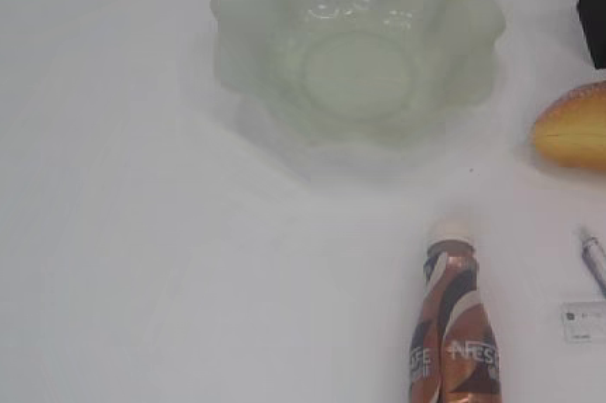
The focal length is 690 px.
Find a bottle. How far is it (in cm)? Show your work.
Location: (456, 358)
Opposite edges: (409, 355), (498, 355)
Size in the image = 498 - 409 = 89 px
Actual size ~ 5.5 cm
Distance from the camera = focal length * actual size / size in the image = 690 * 5.5 / 89 = 42.6 cm
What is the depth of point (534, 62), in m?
0.580
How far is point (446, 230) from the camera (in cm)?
46.6
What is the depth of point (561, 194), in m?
0.530
